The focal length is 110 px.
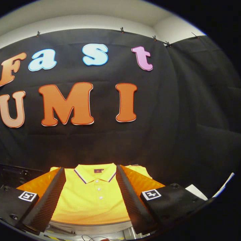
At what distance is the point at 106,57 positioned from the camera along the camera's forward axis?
698 millimetres

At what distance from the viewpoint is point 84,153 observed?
75.1 centimetres

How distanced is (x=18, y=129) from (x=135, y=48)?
4.231 ft

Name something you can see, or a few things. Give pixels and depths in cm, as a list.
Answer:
- folded yellow polo shirt [93, 199]: 23.3 cm

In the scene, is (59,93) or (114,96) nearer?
(59,93)

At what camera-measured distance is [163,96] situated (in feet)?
2.910

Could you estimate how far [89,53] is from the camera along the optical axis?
0.656 m

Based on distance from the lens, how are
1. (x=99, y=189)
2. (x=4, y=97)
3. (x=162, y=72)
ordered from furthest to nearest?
(x=162, y=72), (x=4, y=97), (x=99, y=189)

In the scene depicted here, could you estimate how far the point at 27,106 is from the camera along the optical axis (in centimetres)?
55.5

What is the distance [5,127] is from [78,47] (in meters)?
1.002

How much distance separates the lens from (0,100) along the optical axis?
1.460 ft

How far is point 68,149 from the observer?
2.332 feet

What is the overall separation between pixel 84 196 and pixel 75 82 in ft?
2.415

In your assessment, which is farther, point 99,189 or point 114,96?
point 114,96

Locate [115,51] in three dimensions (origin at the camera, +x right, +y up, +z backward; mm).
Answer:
(6, 640, -713)

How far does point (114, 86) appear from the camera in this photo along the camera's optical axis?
741mm

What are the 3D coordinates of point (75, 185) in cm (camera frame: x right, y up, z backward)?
(-13.6, -26.3, -28.4)

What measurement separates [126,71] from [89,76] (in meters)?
0.286
